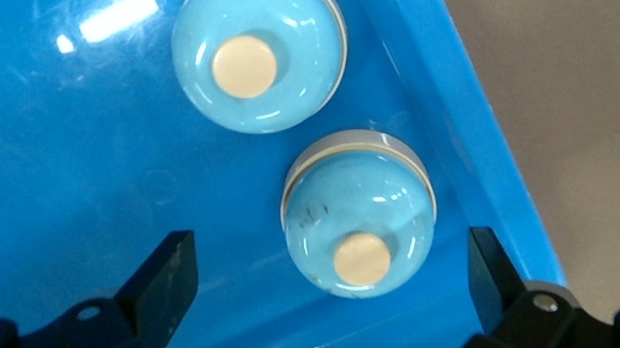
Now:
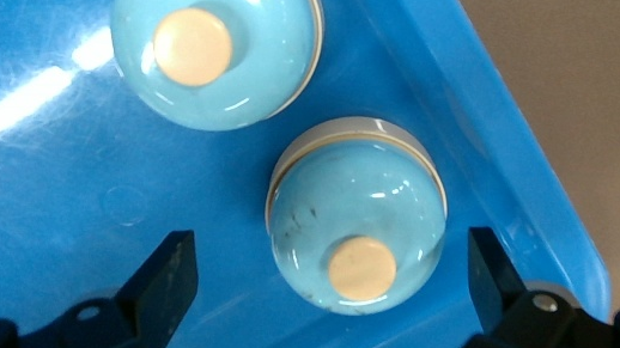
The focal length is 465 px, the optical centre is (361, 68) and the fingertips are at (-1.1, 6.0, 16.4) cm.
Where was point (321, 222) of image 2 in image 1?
[332, 217]
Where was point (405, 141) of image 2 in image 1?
[404, 154]
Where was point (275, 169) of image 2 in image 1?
[293, 166]
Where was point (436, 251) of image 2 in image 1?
[424, 250]
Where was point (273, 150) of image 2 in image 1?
[293, 149]
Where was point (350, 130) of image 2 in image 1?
[360, 142]
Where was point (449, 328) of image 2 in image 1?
[429, 317]
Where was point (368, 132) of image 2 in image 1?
[375, 144]
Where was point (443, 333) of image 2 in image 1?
[423, 322]
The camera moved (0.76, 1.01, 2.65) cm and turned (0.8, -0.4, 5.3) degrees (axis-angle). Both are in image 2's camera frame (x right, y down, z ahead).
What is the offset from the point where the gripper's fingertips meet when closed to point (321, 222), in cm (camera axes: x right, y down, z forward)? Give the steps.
Match in image 1: (332, 217)
Lens distortion: small
Corrected for the turn = (332, 217) rotated by (-0.8, 0.4, -5.3) degrees = (349, 226)
Shift in x = 349 − 321 = 28 px
Pixels from centre = 349 − 361 = -12 px
Depth = (focal length × move right − pixels from centre × move ahead) ÷ shift = (465 × 0.76 − (-12) × 2.65) ÷ 28 = (353.4 − (-31.8)) ÷ 28 = 385.2 ÷ 28 = 13.8 cm
Right of the camera = (x − centre x) × depth ÷ focal length = (321 − 361) × 13.8 ÷ 465 = -1.2 cm
Down from the camera = (y − centre y) × depth ÷ focal length = (222 − 68) × 13.8 ÷ 465 = 4.6 cm
Offset = (right, down, depth) − fingertips = (-1.2, 4.6, 13.8) − (-1.1, 6.0, 16.4) = (-0.1, -1.4, -2.6) cm
Between the fingers? maybe
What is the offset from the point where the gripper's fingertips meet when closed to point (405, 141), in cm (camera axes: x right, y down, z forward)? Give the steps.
Match in image 1: (404, 154)
Lens distortion: small
Corrected for the turn = (404, 154) rotated by (-0.8, 0.4, -5.3) degrees = (415, 156)
Shift in y = 156 − 141 = 15 px
Pixels from centre = 156 − 68 = 88 px
Depth = (focal length × move down − pixels from centre × move ahead) ÷ shift = (465 × 1.01 − 88 × 2.65) ÷ 15 = (469.65 − 233.2) ÷ 15 = 236.45 ÷ 15 = 15.8 cm
Right of the camera = (x − centre x) × depth ÷ focal length = (405 − 361) × 15.8 ÷ 465 = 1.5 cm
Down from the camera = (y − centre y) × depth ÷ focal length = (141 − 68) × 15.8 ÷ 465 = 2.5 cm
Offset = (right, down, depth) − fingertips = (1.5, 2.5, 15.8) − (-1.1, 6.0, 16.4) = (2.6, -3.5, -0.6) cm
Between the fingers? no
